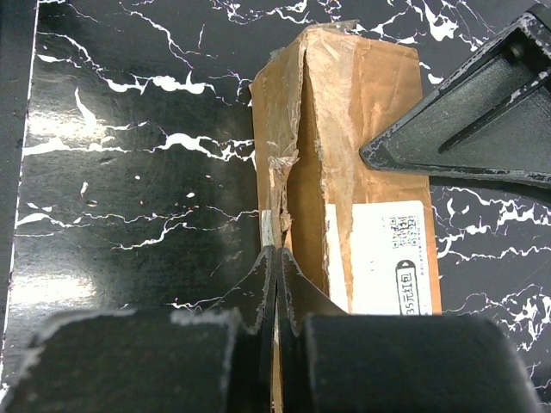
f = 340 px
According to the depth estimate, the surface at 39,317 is 162 mm from the camera.
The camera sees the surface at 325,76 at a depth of 152 mm.
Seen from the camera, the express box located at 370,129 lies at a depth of 169 mm.
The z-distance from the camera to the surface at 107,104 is 178 mm.
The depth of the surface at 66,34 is 171 mm.
